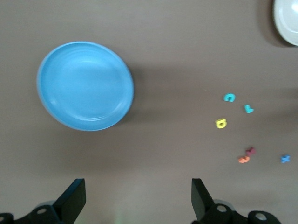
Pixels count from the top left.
What's the minimum gripper opening that fits around the blue plate at <85, 86>, in cm? Answer in JSON. -> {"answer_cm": 19.9}
